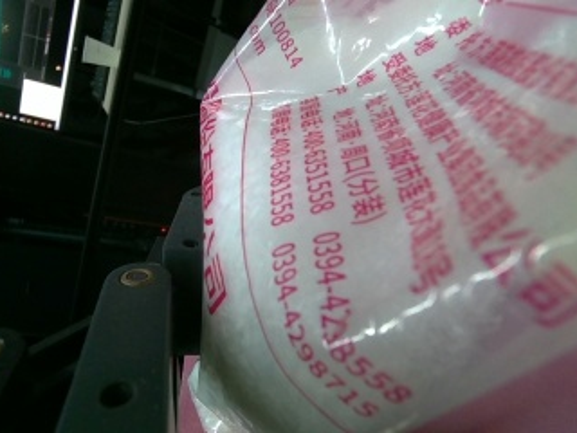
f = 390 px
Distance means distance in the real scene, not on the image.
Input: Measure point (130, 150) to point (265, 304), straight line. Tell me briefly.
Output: Close to 1.63 meters.
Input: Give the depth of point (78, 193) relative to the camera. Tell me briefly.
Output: The camera is 1.85 meters from point (78, 193).
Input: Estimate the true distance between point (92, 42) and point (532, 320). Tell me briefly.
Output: Approximately 1.54 meters.
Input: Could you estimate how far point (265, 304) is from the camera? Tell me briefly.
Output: It's roughly 0.07 meters from the lens.
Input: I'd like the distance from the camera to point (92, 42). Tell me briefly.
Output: About 1.28 meters from the camera.
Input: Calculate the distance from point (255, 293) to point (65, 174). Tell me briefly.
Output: Roughly 2.04 meters in a straight line.
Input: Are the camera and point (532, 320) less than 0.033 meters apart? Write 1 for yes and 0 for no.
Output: 0
